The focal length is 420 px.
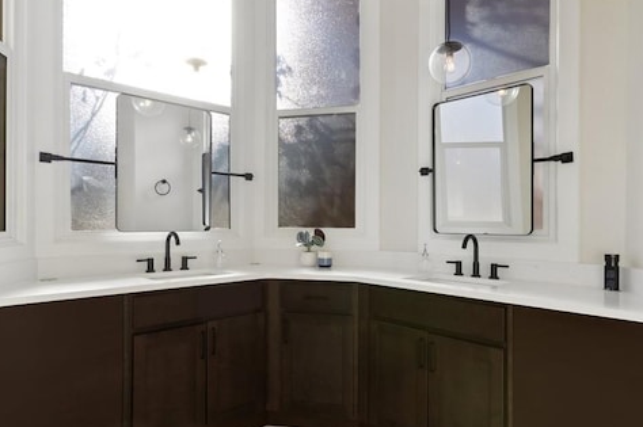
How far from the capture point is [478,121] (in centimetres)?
247

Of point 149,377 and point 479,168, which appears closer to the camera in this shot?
point 149,377

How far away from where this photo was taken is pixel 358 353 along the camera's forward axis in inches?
96.6

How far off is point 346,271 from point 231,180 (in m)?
1.10

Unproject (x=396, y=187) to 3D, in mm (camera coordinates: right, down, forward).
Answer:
(511, -174, 2841)

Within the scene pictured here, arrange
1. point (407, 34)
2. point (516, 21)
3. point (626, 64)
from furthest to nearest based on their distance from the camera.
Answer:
point (407, 34) > point (516, 21) > point (626, 64)

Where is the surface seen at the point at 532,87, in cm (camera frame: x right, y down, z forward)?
(115, -69, 228)

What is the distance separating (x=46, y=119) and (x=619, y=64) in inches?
115

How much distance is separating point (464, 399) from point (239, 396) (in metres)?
1.26

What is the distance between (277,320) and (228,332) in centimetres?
31

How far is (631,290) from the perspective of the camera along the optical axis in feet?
6.15

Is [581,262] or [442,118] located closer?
[581,262]

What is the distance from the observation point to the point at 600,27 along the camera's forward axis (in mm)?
2037

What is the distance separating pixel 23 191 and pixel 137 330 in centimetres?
94

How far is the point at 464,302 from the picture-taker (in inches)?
78.4

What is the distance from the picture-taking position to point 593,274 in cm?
203

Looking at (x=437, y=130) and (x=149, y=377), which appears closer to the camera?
(x=149, y=377)

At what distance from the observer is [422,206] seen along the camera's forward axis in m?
2.71

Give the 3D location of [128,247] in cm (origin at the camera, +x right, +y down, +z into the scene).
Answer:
(-116, 20, 257)

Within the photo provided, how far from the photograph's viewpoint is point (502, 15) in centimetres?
242

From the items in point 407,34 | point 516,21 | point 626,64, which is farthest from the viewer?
point 407,34

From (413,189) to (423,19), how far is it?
1.10 m

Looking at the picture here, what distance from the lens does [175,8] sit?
2.86 m
